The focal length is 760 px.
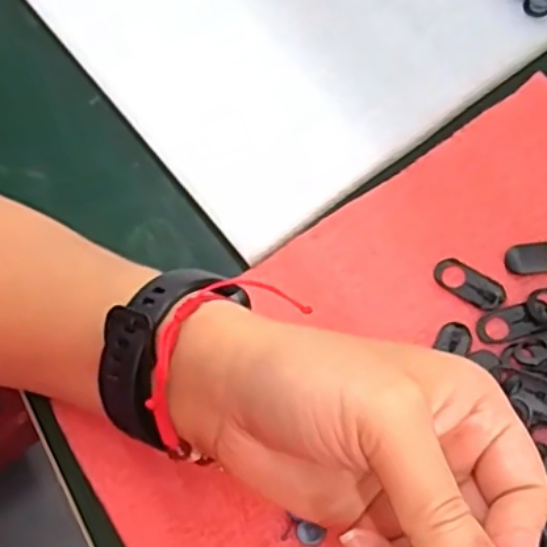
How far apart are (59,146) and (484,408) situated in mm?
257

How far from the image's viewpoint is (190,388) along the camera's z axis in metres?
0.24

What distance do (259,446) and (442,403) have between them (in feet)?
0.19

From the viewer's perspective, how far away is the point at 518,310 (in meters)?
0.30

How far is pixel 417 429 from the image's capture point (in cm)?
19.7

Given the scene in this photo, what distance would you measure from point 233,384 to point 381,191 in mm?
145

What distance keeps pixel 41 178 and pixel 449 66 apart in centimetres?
20.0

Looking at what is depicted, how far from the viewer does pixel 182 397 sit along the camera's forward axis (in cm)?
24.5

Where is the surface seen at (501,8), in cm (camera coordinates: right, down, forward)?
(11.0, -12.6, 36.5)

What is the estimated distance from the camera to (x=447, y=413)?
22.1cm

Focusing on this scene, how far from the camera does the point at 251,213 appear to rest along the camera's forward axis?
1.124 ft

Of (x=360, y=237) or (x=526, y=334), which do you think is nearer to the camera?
(x=526, y=334)

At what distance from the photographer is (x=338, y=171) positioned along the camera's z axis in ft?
1.13

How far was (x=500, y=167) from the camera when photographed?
33.6cm

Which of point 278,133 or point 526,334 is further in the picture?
point 278,133

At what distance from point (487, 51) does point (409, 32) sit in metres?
0.04

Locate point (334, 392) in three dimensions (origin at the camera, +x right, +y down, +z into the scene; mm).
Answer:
(17, 33, 204)

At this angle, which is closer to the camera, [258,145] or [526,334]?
[526,334]

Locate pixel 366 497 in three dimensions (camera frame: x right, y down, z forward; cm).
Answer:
(3.0, 7.3, 23.9)

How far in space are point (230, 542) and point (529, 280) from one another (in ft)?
0.53

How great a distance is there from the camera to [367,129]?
0.35m
